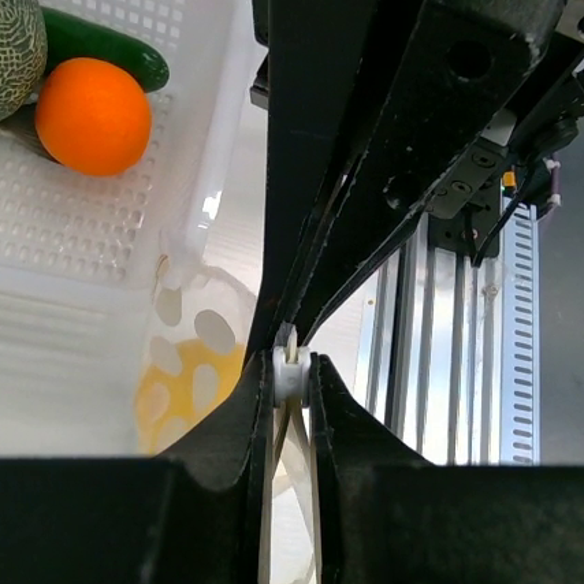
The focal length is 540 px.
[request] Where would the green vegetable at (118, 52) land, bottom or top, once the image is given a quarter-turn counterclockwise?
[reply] Bottom
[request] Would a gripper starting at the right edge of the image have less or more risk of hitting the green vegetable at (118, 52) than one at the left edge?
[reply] Less
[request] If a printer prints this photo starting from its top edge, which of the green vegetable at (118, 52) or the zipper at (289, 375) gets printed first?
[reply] The green vegetable
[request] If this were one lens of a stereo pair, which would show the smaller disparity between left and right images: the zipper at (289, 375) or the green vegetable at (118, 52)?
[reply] The green vegetable
